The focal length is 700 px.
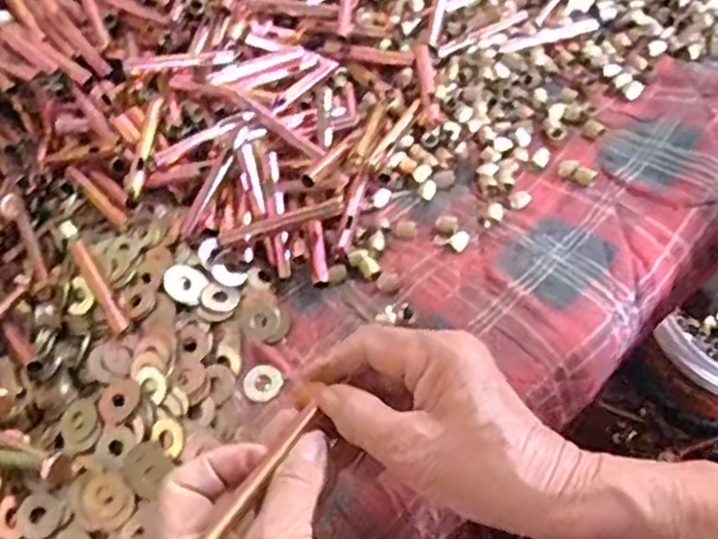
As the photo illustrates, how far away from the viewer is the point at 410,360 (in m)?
0.316

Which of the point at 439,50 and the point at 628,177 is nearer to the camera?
the point at 628,177

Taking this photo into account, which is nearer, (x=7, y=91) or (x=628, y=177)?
(x=628, y=177)

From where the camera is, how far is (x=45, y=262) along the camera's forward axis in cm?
50.2

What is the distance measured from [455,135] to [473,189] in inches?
1.97

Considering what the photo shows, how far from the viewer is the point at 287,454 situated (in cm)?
31.6

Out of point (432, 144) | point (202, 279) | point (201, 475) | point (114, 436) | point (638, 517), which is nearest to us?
point (638, 517)

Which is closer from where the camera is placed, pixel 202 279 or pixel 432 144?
pixel 202 279

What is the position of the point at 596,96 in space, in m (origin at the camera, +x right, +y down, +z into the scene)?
(0.178, -0.130, 0.525)

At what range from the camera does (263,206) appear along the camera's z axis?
477 millimetres

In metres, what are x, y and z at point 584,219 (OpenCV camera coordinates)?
(0.152, -0.034, 0.471)

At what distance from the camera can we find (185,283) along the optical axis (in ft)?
1.513

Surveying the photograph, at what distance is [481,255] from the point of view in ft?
1.533

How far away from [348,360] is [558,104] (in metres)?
0.298

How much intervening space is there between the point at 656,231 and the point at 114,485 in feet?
1.204

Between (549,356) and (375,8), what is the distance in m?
0.349

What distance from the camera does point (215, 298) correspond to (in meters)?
0.462

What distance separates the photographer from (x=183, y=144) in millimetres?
503

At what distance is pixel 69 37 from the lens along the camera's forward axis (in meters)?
0.564

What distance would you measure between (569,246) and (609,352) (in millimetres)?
73

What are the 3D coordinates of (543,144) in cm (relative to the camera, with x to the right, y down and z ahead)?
(13.4, -9.0, 50.8)

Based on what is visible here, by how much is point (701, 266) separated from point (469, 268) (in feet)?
0.535

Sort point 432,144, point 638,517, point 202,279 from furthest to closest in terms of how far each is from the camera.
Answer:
point 432,144, point 202,279, point 638,517
